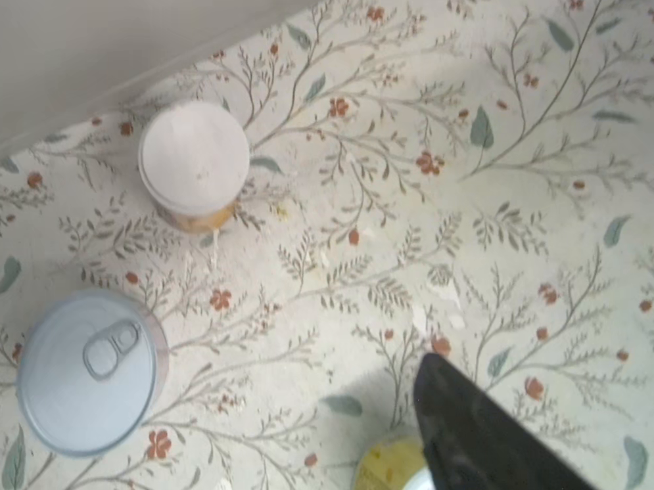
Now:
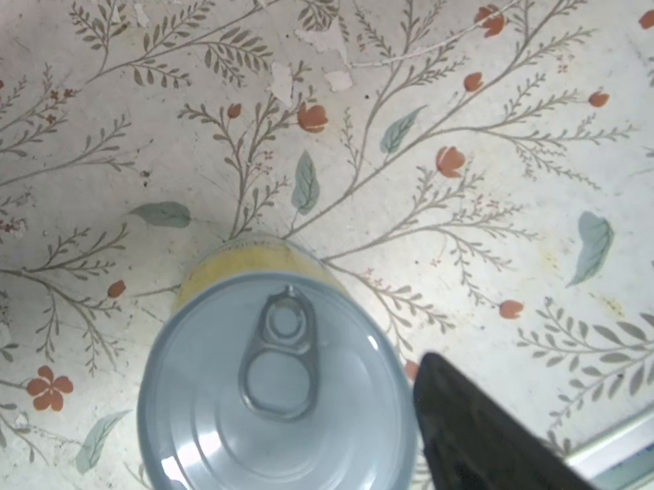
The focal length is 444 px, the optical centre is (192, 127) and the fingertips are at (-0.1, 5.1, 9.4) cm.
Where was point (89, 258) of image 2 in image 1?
[291, 433]
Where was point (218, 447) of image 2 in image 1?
out of view
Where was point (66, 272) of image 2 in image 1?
[274, 442]
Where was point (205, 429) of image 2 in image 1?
out of view
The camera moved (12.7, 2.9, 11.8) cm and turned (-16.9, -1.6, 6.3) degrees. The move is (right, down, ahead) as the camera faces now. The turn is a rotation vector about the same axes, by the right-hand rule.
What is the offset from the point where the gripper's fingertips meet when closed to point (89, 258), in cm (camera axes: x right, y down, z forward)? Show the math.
Match in image 1: (291, 433)
Lens distortion: small
Without the rotation = (291, 433) rotated by (16.9, 1.6, -6.3) degrees = (312, 259)
Parallax in x = 312 - 89 = 223 px
Pixels from centre = 312 - 192 = 120 px
Depth = (focal length · move right - pixels from centre · move ahead) / parallax = (444 · 12.7 - 120 · 11.8) / 223 = (5638.8 - 1416) / 223 = 4222.8 / 223 = 18.9 cm
Right of the camera ≈ -4.4 cm
Down from the camera ≈ 5.2 cm
Offset = (right, down, depth) - fingertips = (-4.4, 5.2, 18.9) - (-0.1, 5.1, 9.4) = (-4.3, 0.1, 9.5) cm
Between the fingers? no
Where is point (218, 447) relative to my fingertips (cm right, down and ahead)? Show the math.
Match in image 1: out of view, so can't triangulate
Estimated depth ≈ 12.2 cm
Right of the camera ≈ 0.7 cm
Down from the camera ≈ 8.2 cm
Offset = (right, down, depth) - fingertips = (0.7, 8.2, 12.2) - (-0.1, 5.1, 9.4) = (0.8, 3.1, 2.8) cm
Between the fingers? no
